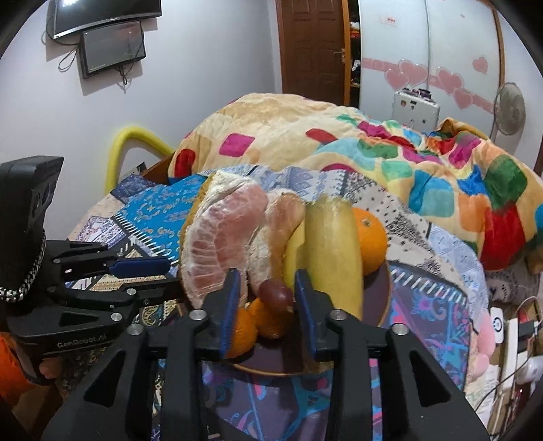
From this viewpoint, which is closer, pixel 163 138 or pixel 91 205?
pixel 91 205

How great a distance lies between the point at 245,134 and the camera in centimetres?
55.1

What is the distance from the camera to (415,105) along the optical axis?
1.004 metres

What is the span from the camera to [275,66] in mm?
2111

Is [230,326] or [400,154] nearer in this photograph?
[230,326]

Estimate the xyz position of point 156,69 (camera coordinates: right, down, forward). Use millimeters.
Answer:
(-712, -1018, 943)

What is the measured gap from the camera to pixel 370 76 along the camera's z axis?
51.37 inches

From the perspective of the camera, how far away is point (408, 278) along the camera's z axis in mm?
169

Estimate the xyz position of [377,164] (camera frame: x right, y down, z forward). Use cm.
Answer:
(26.1, -14.0, 42.3)

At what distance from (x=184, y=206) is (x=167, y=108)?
1.296 metres

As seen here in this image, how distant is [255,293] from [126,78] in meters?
1.378

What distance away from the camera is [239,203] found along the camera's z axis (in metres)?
0.144

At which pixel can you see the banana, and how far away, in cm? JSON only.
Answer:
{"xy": [334, 251], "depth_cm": 11.7}

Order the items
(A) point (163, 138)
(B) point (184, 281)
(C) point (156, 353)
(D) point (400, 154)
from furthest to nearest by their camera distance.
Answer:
(A) point (163, 138) > (D) point (400, 154) > (B) point (184, 281) > (C) point (156, 353)

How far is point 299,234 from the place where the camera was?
18.2cm

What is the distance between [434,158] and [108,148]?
1497 mm

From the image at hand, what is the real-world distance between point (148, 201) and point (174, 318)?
22.7 cm

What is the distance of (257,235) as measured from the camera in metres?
0.154
